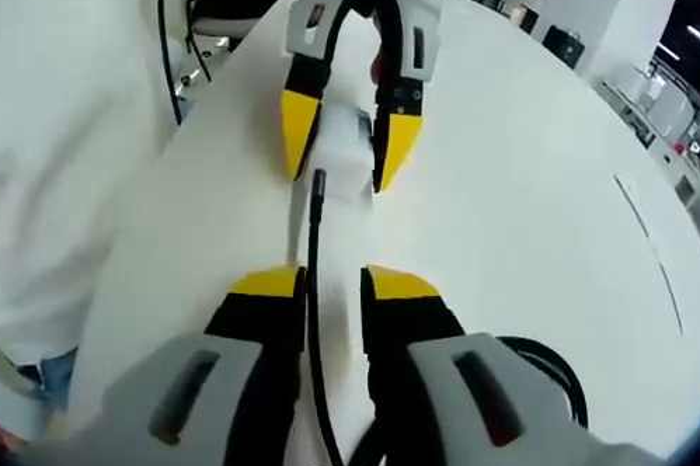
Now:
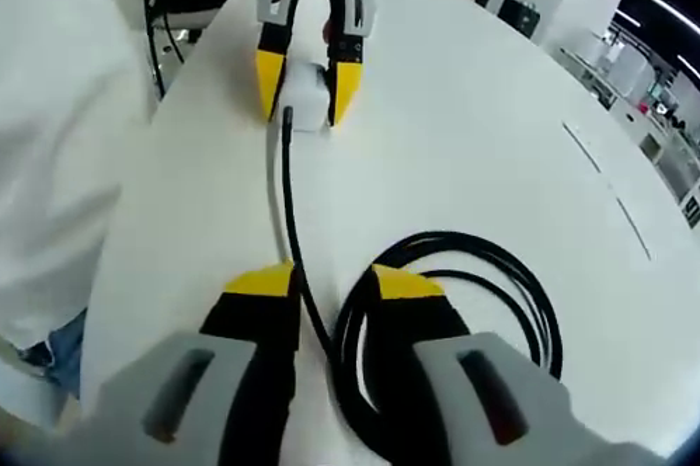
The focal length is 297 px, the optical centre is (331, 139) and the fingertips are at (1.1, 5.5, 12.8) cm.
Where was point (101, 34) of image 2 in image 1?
[109, 47]
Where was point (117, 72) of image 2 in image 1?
[124, 92]
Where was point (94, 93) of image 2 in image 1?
[97, 115]
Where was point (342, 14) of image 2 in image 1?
[399, 51]
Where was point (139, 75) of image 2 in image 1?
[149, 101]
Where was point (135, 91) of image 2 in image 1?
[143, 119]
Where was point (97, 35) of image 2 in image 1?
[104, 48]
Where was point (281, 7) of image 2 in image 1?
[318, 35]
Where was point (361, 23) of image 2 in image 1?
[421, 63]
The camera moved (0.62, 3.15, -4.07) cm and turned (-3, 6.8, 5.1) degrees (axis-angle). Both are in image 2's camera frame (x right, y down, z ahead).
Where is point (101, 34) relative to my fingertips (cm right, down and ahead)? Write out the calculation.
Same point in image 1: (109, 47)
Lens distortion: too large to triangulate
Depth by eye: about 16.4 cm
Right of the camera: about -17.5 cm
Down from the camera: about -8.0 cm
From the fingertips = (right, down, depth) - fingertips = (-17.5, -8.0, 16.4) - (1.1, 5.5, 12.8) = (-18.6, -13.5, 3.6) cm
If I closed now, would that point be between the fingertips? no
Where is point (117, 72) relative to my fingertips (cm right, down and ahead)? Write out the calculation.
Same point in image 1: (124, 92)
Lens distortion: too large to triangulate
Depth by eye: about 18.0 cm
Right of the camera: about -16.5 cm
Down from the camera: about -5.2 cm
From the fingertips = (right, down, depth) - fingertips = (-16.5, -5.2, 18.0) - (1.1, 5.5, 12.8) = (-17.6, -10.7, 5.2) cm
If I closed now, would that point be between the fingertips? no
